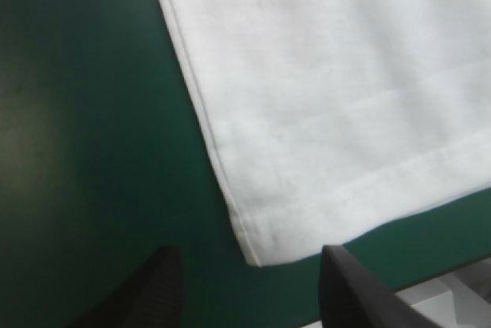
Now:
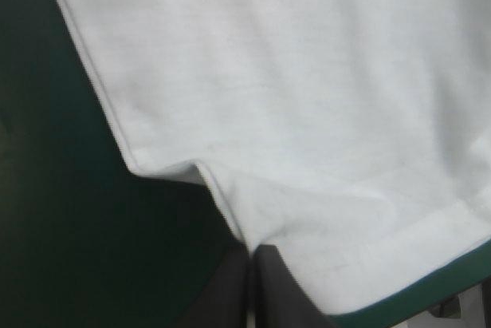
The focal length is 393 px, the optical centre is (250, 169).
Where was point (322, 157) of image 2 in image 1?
[389, 33]
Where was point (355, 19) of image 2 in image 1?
out of view
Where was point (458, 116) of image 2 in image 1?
out of view
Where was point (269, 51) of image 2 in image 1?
out of view
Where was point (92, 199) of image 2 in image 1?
[116, 52]
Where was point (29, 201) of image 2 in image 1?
[46, 46]
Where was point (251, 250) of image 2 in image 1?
on the gripper
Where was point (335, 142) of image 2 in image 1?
[406, 16]
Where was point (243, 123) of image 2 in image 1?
out of view
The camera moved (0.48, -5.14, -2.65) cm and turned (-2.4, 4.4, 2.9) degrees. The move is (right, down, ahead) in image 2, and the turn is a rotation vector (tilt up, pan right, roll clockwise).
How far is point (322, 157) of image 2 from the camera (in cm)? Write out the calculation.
In image 1: (389, 33)
Lens distortion: small
Without the rotation = (389, 33) rotated by (2.4, -4.4, -2.9) degrees = (350, 12)
Shift in y = 12 - 157 = -145 px
Pixels from centre = 12 - 169 = -157 px
Depth = (focal length × move down - pixels from centre × move ahead) / shift = (393 × (-5.14) - (-157) × (-2.65)) / (-145) = (-2020.02 - 416.05) / (-145) = -2436.07 / (-145) = 16.8 cm
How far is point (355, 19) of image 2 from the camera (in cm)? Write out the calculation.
In image 1: out of view, so can't triangulate
Estimated depth ≈ 16.0 cm
